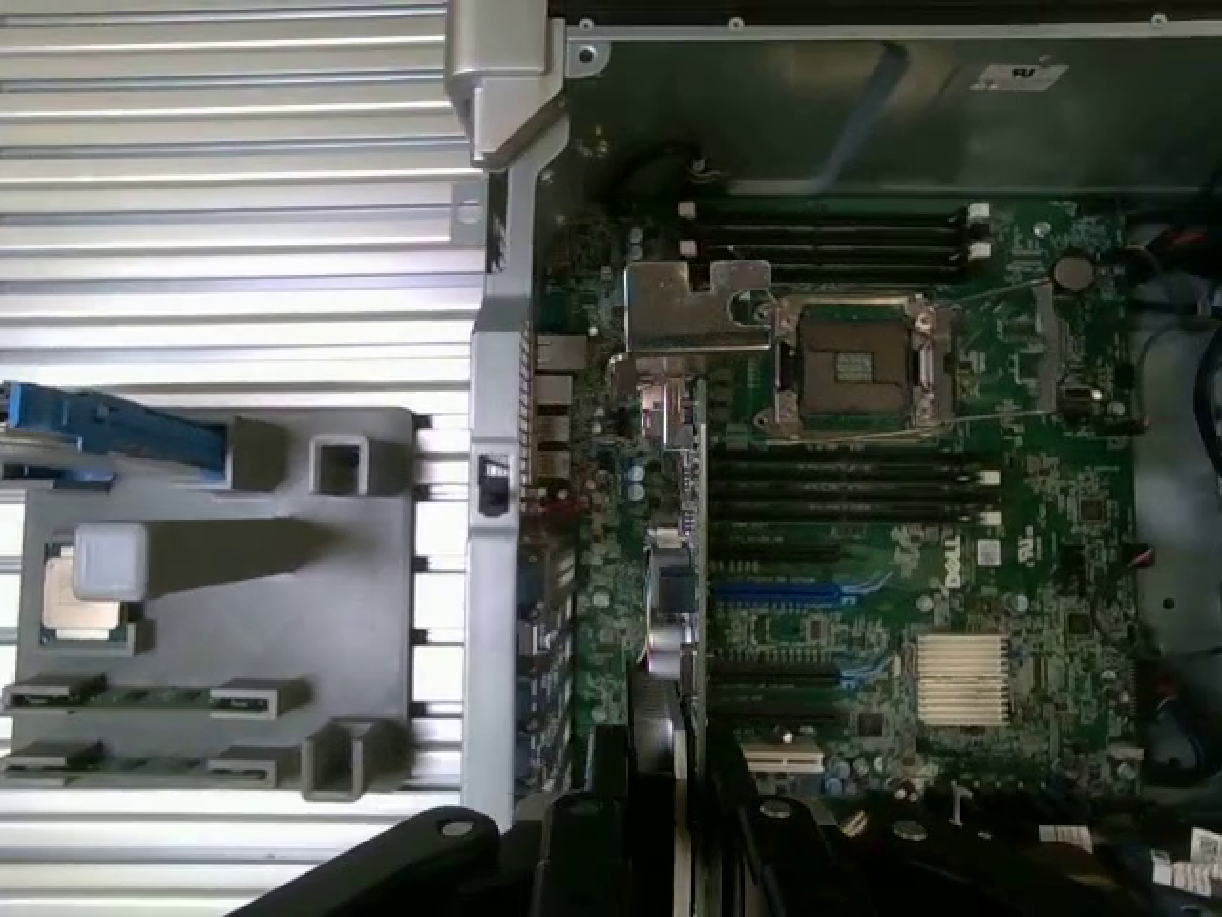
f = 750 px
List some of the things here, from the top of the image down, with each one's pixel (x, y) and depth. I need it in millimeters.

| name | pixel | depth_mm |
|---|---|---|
| blue component | [94, 423] | 284 |
| blue component | [797, 593] | 382 |
| green motherboard | [892, 604] | 381 |
| blue component | [856, 677] | 378 |
| silver heatsink | [963, 679] | 371 |

